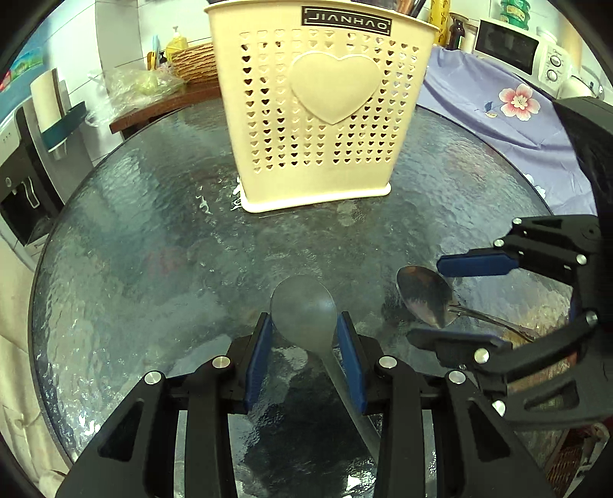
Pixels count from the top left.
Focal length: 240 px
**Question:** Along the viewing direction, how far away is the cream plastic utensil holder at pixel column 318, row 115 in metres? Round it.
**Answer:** ~0.13 m

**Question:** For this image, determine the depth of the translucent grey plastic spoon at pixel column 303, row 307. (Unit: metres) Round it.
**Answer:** ~0.14 m

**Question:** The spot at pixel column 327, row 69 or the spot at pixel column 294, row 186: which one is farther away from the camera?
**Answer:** the spot at pixel column 294, row 186

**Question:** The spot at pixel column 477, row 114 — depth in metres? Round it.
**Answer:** ~0.49 m

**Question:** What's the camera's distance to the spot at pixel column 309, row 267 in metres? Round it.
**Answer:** ~0.16 m

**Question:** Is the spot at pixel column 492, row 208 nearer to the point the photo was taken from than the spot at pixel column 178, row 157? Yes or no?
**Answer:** yes

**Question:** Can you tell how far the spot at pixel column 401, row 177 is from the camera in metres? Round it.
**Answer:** ~0.23 m

